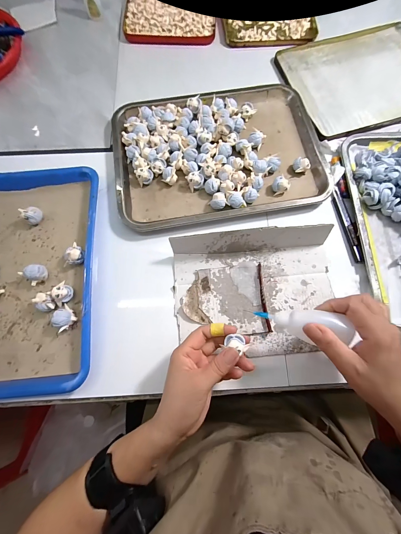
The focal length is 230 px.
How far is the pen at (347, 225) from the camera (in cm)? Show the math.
Edge pixels: (334, 189), (362, 263)
Real size parallel to the image plane: about 12.6 cm
Apparent size = sqrt((362 - 334)^2 + (263 - 189)^2) = 79 px
Depth = focal length * real size / apparent size = 230 * 12.6 / 79 = 36.7 cm
